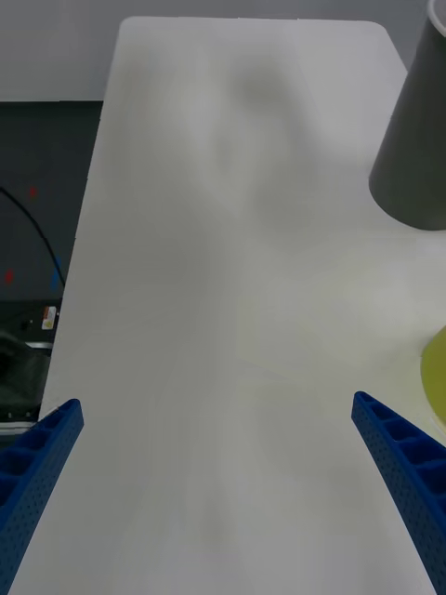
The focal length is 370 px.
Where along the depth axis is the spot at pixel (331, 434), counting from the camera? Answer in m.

Approx. 0.388 meters

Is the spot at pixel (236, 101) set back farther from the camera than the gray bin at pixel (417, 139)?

Yes

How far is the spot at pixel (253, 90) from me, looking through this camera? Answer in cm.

Approx. 70.3 centimeters

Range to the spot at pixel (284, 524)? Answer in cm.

Approx. 34.2 centimeters

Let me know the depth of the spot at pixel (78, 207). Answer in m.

Approx. 1.513 meters

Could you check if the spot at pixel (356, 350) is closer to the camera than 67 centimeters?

Yes

